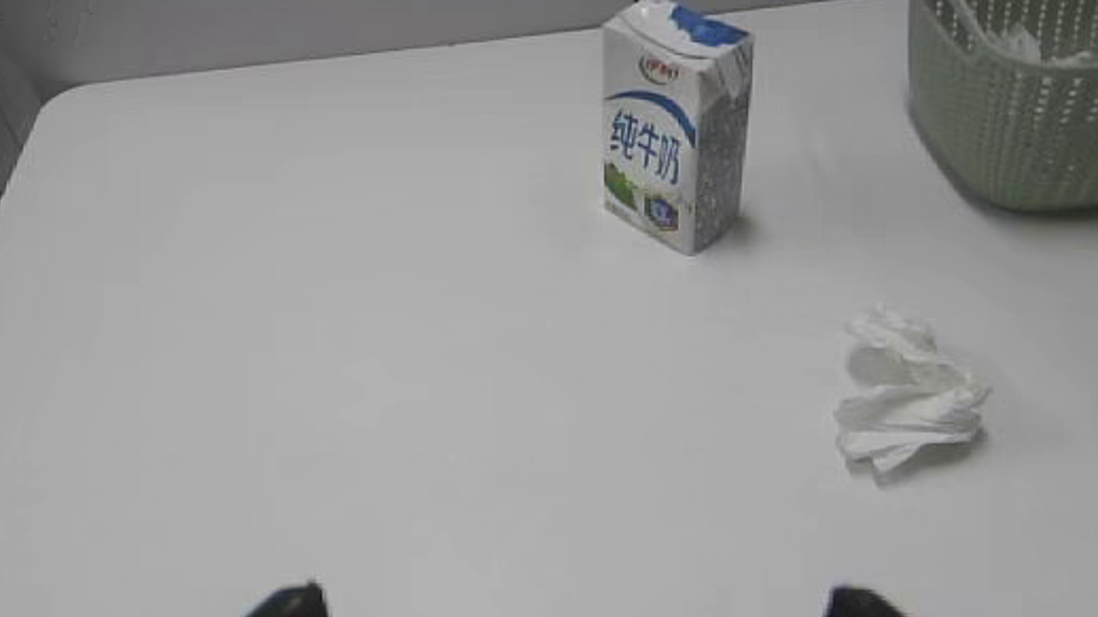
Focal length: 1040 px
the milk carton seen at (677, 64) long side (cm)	11
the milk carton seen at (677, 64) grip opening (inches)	3
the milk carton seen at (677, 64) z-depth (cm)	45
